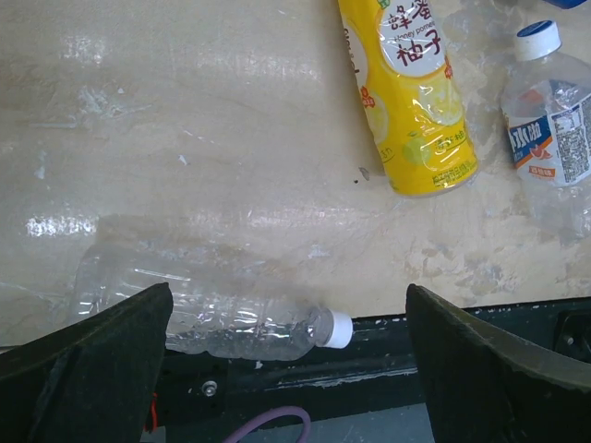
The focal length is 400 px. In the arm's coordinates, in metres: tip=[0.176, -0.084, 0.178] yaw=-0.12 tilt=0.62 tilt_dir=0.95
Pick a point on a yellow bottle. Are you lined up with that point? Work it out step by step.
Yellow bottle: pixel (394, 37)
Where the gripper would land if lowered vertically: (223, 192)
Gap right in the image ≈ 0.104 m
Gap up in the image ≈ 0.107 m
Image right, in the arm's axes = (cos(yaw), sin(yaw)) = (cos(-0.12), sin(-0.12)) = (0.993, -0.120)
Image up, in the arm's axes = (-sin(yaw), cos(yaw)) = (0.120, 0.993)
Move = gap right * image right + gap up * image up = 0.104 * (0.993, -0.120) + 0.107 * (0.120, 0.993) = (0.116, 0.094) m
Target = tip + move = (0.176, -0.084) + (0.116, 0.094) = (0.292, 0.010) m
Length of the move = sqrt(0.116^2 + 0.094^2) = 0.149 m
Lined up (within 0.02 m)? 0.149 >= 0.02, so no
